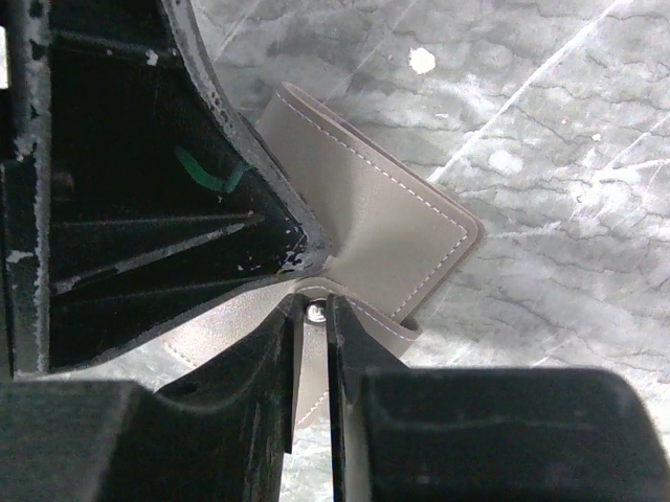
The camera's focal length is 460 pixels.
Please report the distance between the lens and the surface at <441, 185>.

14.6 centimetres

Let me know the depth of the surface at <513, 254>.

15.0 centimetres

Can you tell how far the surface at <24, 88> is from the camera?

5.1 centimetres

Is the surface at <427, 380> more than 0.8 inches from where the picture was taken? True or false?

true

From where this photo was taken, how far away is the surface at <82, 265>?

7.8 centimetres

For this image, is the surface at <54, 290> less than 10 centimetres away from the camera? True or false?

true

